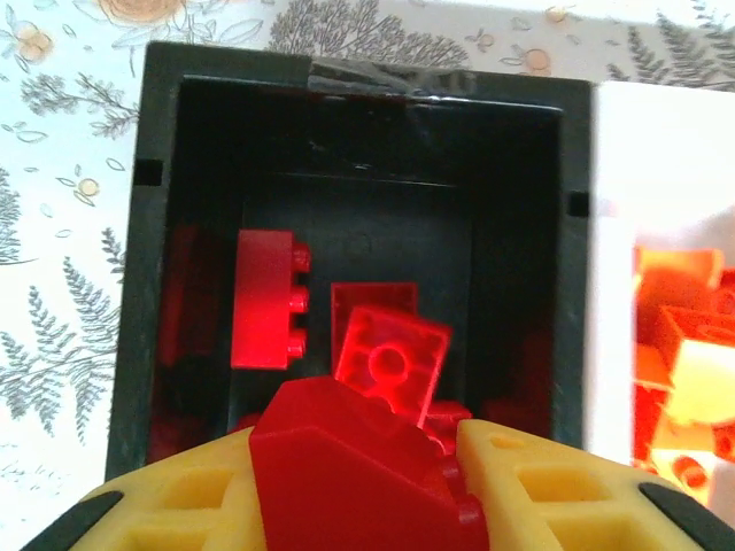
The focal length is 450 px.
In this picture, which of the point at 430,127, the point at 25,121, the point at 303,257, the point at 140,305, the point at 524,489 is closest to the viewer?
the point at 524,489

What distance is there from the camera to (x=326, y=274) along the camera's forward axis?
0.617 ft

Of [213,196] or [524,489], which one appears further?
[213,196]

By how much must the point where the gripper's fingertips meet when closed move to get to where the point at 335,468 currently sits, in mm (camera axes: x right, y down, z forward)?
(-7, -6, -29)

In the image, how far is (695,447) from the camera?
0.159 meters

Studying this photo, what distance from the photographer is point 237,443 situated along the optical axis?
7.9 centimetres

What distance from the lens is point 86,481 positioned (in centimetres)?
17.9

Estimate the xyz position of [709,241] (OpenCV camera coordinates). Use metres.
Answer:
(0.144, -0.015, 0.188)

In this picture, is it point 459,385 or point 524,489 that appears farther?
point 459,385

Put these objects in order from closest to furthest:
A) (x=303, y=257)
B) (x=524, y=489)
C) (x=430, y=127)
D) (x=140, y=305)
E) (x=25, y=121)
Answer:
1. (x=524, y=489)
2. (x=140, y=305)
3. (x=430, y=127)
4. (x=303, y=257)
5. (x=25, y=121)

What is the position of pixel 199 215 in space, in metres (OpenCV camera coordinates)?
(-0.052, -0.019, 0.136)

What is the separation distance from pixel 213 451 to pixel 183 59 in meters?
0.096

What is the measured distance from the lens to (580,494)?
0.069m

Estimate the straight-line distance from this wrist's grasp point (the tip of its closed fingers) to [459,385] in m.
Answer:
0.101

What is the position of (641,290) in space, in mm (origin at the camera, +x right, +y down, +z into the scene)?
(99, 5, 162)

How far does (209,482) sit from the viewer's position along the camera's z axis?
0.072 metres

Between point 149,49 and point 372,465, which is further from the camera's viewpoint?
point 149,49

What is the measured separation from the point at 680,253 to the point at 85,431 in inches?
9.53

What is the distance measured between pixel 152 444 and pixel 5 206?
14.1 cm

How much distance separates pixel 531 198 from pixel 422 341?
0.056 meters

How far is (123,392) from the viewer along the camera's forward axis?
107 millimetres

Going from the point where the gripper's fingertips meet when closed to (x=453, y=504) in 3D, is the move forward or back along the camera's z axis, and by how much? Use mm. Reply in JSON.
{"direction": "back", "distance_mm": 28}

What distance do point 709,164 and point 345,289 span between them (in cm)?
13.0

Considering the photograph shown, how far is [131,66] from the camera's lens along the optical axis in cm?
19.1

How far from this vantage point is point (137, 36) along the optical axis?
0.630 feet

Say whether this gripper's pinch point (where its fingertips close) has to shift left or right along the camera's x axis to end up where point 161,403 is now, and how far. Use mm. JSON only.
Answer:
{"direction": "left", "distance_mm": 56}

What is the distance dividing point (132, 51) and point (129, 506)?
197mm
